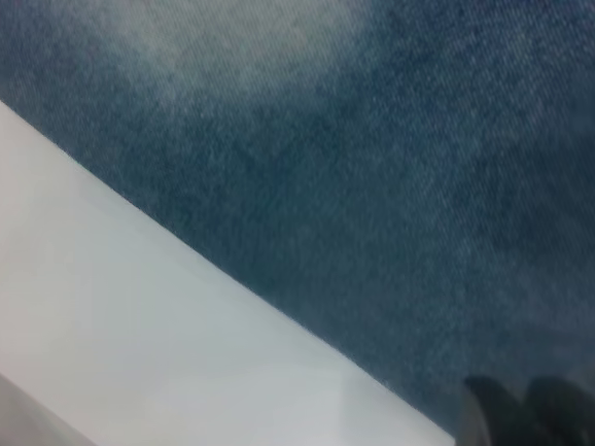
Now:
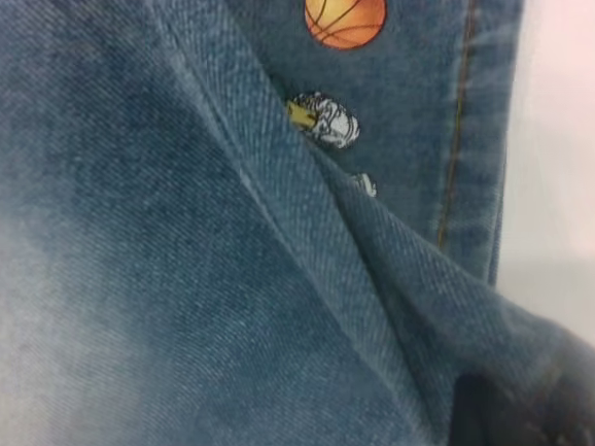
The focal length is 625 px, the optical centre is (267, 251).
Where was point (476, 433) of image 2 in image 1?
on the gripper
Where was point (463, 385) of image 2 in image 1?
on the gripper
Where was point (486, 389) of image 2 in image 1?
on the gripper
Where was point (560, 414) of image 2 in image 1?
on the gripper
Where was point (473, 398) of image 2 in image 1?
on the gripper
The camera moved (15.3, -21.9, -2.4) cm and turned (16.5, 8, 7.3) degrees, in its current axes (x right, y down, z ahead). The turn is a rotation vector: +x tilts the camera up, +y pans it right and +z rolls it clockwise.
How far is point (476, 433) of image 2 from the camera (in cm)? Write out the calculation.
Same point in image 1: it moves with the camera, so can't triangulate
Depth by eye ≈ 10.3 cm
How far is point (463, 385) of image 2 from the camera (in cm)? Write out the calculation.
Same point in image 1: it moves with the camera, so can't triangulate
Depth by eye ≈ 12.0 cm
